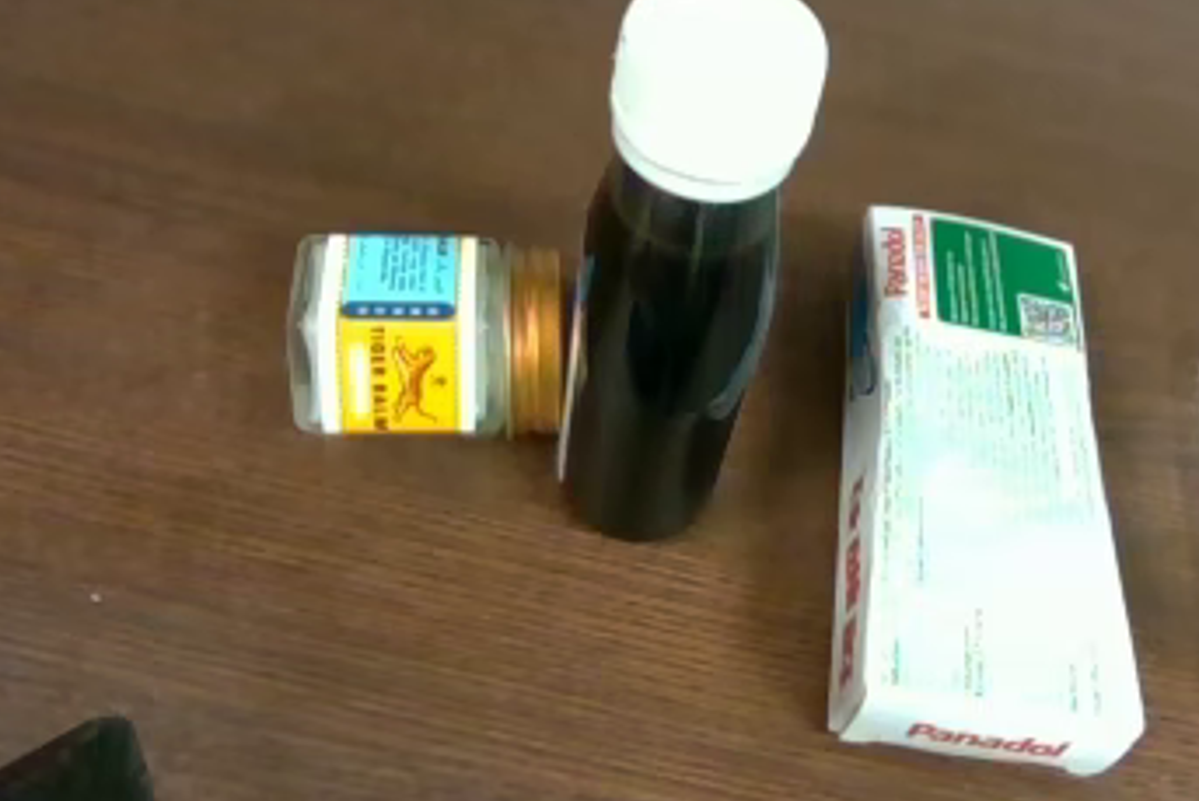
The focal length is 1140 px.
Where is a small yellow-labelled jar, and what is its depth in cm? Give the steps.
Pixel: (428, 313)
Edges: (424, 236), (424, 431)
Size in pixels = 431 - 236 = 195 px
Real size ~ 3.8 cm
Depth = focal length * real size / size in pixels = 1140 * 3.8 / 195 = 22.2 cm
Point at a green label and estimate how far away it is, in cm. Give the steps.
Pixel: (998, 267)
Edges: (935, 271), (1073, 292)
Size in pixels = sqrt((1073 - 935)**2 + (292 - 271)**2) = 140 px
Real size ~ 3.3 cm
Depth = focal length * real size / size in pixels = 1140 * 3.3 / 140 = 26.9 cm
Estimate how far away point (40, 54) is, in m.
0.289
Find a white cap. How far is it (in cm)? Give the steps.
Pixel: (725, 50)
Edges: (617, 60), (817, 110)
Size in pixels = sqrt((817 - 617)**2 + (110 - 60)**2) = 206 px
Real size ~ 2.9 cm
Depth = focal length * real size / size in pixels = 1140 * 2.9 / 206 = 16.0 cm
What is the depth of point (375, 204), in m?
0.278
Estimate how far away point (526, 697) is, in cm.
21.1
